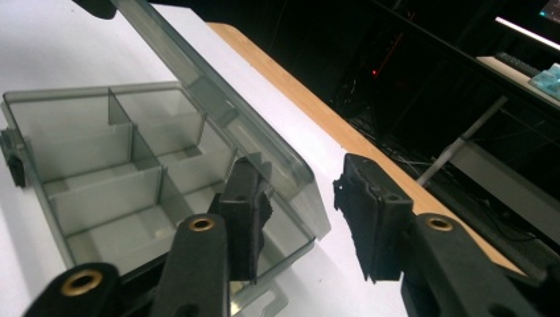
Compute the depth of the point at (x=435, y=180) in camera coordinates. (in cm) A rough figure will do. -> about 176 cm
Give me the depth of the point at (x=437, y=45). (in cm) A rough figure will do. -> about 89 cm
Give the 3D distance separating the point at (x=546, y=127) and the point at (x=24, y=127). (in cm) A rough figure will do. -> about 180 cm
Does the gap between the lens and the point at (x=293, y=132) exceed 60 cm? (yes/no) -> no
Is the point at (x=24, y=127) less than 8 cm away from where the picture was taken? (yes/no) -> no
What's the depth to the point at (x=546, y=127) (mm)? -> about 1312 mm
